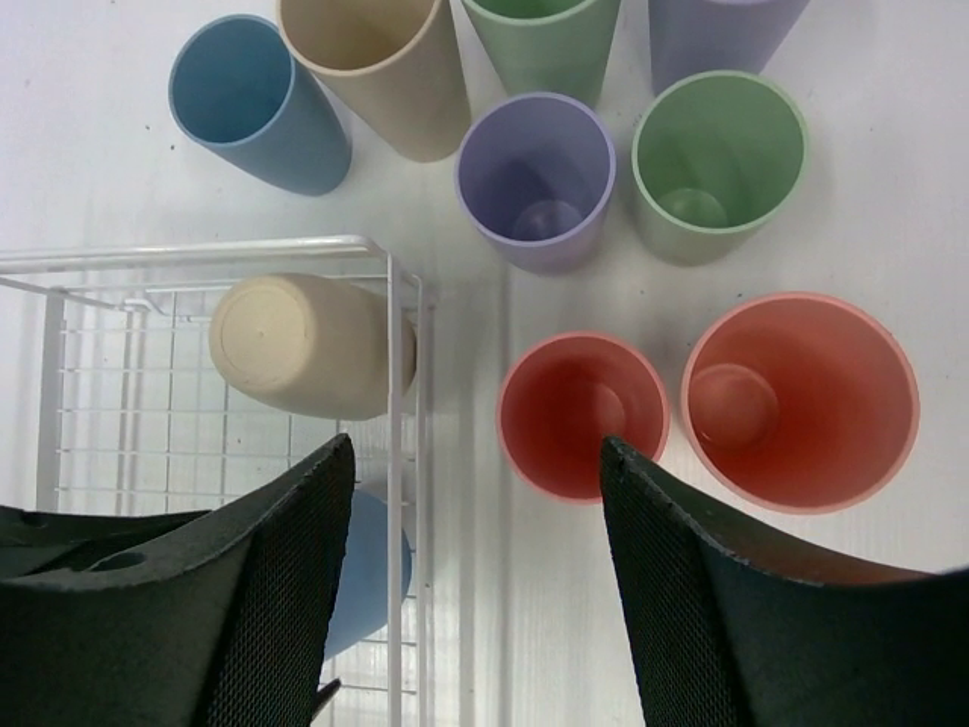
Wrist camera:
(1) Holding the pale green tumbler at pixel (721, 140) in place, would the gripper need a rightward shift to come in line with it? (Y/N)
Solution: Y
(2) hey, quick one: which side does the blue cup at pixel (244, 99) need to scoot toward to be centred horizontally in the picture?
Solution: Right
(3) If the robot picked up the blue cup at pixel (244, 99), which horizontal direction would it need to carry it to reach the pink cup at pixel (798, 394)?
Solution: Right
